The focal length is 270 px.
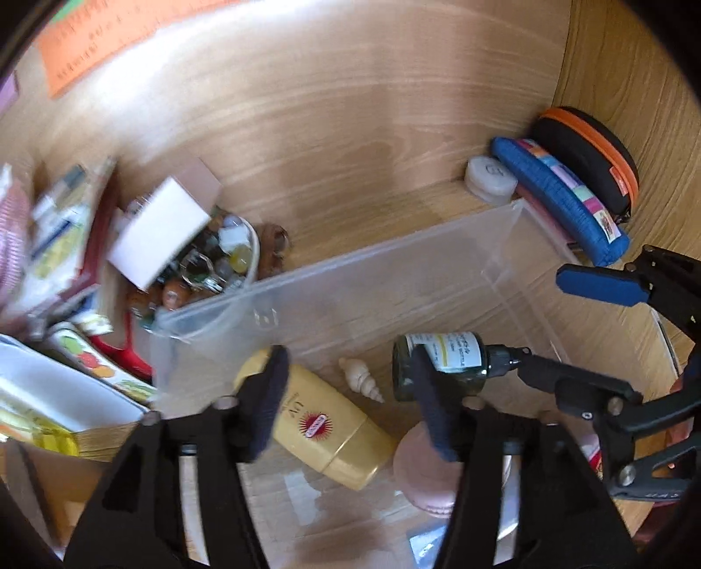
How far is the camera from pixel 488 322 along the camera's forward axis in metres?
0.193

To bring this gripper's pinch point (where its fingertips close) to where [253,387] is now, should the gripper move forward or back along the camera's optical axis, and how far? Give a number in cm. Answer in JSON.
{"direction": "back", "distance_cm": 4.5}

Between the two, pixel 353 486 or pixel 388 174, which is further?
pixel 388 174

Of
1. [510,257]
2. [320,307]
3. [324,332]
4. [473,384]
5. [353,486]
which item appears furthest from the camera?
[510,257]

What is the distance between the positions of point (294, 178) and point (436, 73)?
164 millimetres

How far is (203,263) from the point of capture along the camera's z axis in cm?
15.6

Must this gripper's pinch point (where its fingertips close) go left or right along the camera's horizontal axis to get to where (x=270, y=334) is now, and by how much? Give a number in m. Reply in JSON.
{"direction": "left", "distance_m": 0.058}

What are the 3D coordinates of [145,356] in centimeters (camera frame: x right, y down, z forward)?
(-14.2, 5.1, 14.1)

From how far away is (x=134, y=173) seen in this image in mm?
140

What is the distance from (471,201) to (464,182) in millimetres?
32

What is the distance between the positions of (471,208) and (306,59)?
221 millimetres

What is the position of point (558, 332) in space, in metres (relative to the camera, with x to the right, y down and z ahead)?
(0.184, 0.044, 0.183)

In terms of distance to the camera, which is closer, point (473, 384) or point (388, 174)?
point (473, 384)

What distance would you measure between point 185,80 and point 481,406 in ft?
0.761

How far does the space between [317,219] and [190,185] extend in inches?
5.64

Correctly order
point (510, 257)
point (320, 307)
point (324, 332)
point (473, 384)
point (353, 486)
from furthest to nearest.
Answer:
1. point (510, 257)
2. point (324, 332)
3. point (320, 307)
4. point (473, 384)
5. point (353, 486)

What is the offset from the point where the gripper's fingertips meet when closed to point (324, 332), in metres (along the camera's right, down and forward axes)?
(-0.019, 0.001, 0.064)

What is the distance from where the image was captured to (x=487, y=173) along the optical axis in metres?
0.261

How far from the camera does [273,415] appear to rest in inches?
3.32

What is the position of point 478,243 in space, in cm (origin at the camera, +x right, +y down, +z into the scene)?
(9.2, -2.9, 17.8)

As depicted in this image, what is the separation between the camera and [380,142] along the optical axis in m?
0.220

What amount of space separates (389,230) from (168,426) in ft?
0.763

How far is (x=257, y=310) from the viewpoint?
0.148m

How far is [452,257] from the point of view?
177 mm

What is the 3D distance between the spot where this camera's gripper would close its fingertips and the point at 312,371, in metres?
0.061

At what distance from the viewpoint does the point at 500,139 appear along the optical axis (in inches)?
9.81

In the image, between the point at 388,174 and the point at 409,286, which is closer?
the point at 409,286
